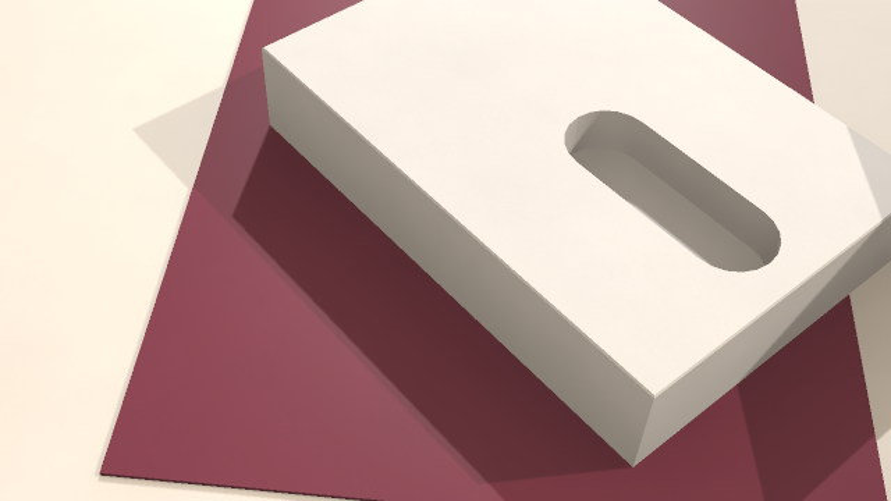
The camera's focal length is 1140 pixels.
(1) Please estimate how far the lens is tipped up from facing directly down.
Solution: 41 deg
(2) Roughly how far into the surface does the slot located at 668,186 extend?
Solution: 0.6 inches
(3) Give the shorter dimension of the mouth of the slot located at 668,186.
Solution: 1.1 inches
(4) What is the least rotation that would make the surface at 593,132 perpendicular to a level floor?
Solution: 0 deg
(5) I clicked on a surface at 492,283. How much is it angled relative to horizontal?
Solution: 90 deg
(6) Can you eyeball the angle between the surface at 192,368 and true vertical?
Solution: 90 deg
